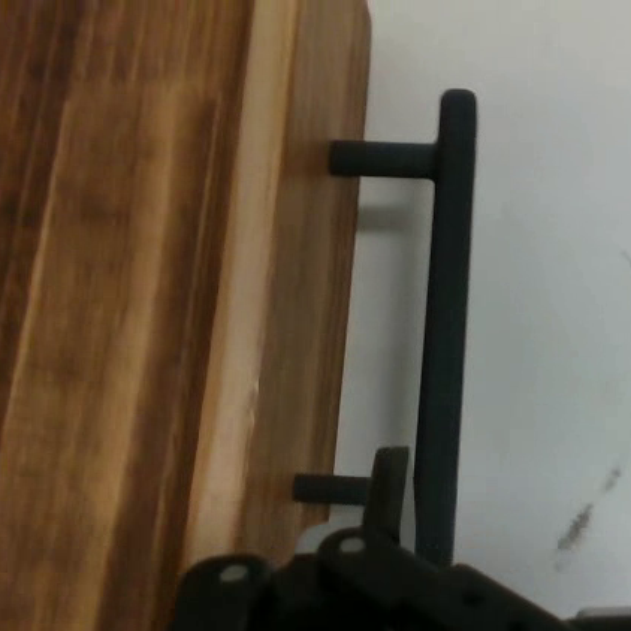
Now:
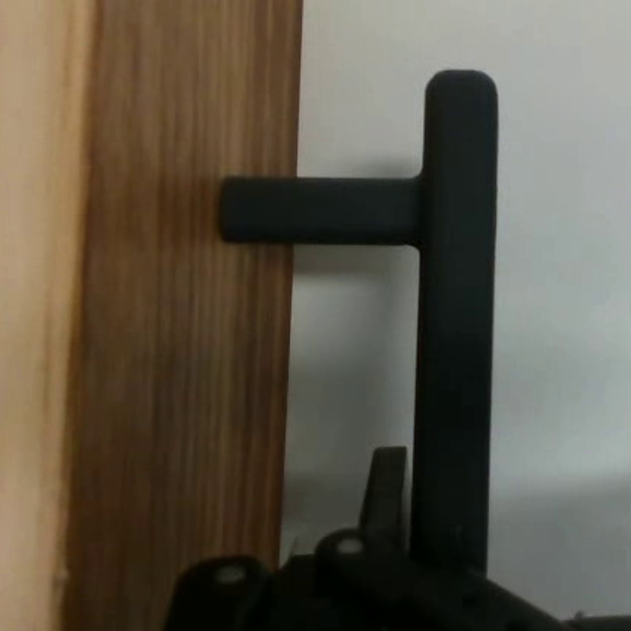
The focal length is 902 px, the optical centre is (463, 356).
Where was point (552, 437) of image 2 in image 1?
[577, 328]
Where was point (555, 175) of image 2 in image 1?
[581, 179]
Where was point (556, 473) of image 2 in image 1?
[580, 349]
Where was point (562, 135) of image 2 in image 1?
[586, 157]
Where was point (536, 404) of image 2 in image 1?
[568, 309]
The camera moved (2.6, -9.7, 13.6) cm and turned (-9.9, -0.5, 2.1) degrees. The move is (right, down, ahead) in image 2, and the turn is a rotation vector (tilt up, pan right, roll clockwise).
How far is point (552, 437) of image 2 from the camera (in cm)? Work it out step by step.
Same point in image 1: (577, 328)
Lens distortion: small
Without the rotation = (577, 328) rotated by (9.9, 0.5, -2.1) degrees = (583, 165)
Disparity in y = 165 − 437 = -272 px
Pixels from centre = 165 − 356 = -191 px
Depth = (focal length × move down − pixels from centre × move ahead) / disparity = (902 × (-9.7) − (-191) × 13.6) / (-272) = (-8749.4 − (-2597.6)) / (-272) = -6151.8 / (-272) = 22.6 cm
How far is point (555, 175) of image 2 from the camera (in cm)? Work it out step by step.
Same point in image 1: (581, 179)
Lens distortion: small
Without the rotation = (581, 179) rotated by (9.9, 0.5, -2.1) degrees = (585, 5)
Disparity in y = 5 − 175 = -170 px
Pixels from centre = 5 − 356 = -351 px
Depth = (focal length × move down − pixels from centre × move ahead) / disparity = (902 × (-9.7) − (-351) × 13.6) / (-170) = (-8749.4 − (-4773.6)) / (-170) = -3975.8 / (-170) = 23.4 cm
